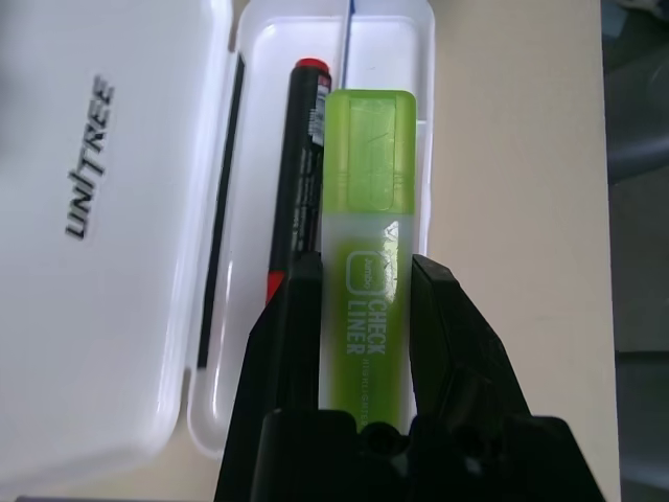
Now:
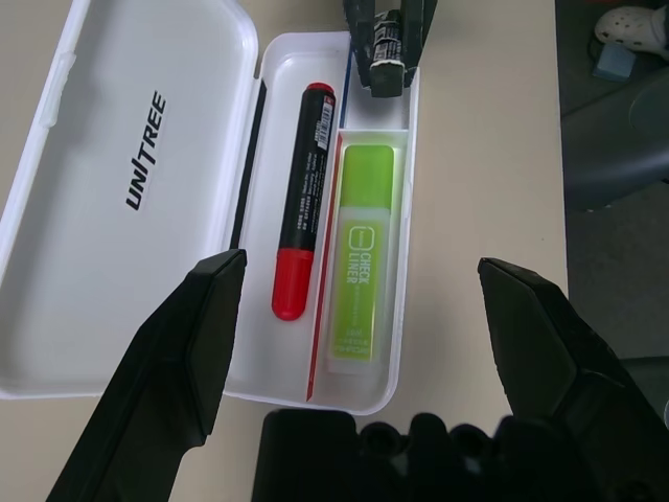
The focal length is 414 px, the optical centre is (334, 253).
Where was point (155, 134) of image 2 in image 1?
[100, 135]
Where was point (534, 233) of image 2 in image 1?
[576, 249]
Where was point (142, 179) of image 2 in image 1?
[86, 198]
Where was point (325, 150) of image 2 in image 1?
[321, 145]
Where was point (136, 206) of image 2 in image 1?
[80, 235]
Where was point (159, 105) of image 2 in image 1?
[103, 94]
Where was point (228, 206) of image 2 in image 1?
[203, 219]
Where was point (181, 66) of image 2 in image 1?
[131, 39]
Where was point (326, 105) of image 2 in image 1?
[321, 87]
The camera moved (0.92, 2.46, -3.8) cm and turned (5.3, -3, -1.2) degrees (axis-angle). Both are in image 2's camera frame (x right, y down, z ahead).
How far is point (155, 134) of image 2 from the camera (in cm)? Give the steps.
Same point in image 1: (100, 135)
Lens distortion: small
Corrected for the turn = (100, 135) rotated by (-5.3, 3, 1.2) degrees = (134, 174)
Parallax in y = 174 - 134 = 40 px
Pixels from centre = 174 - 253 = -79 px
Depth = (focal length × move down - pixels from centre × move ahead) / parallax = (414 × 2.46 - (-79) × (-3.8)) / 40 = (1018.44 - 300.2) / 40 = 718.24 / 40 = 18.0 cm
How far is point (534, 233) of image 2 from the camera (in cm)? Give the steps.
Same point in image 1: (576, 249)
Lens distortion: small
Corrected for the turn = (576, 249) rotated by (-5.3, 3, 1.2) degrees = (607, 293)
Parallax in x = 607 - 534 = 73 px
Pixels from centre = 607 - 334 = 273 px
Depth = (focal length × move right - pixels from centre × move ahead) / parallax = (414 × 0.92 - 273 × (-3.8)) / 73 = (380.88 - (-1037.4)) / 73 = 1418.28 / 73 = 19.4 cm
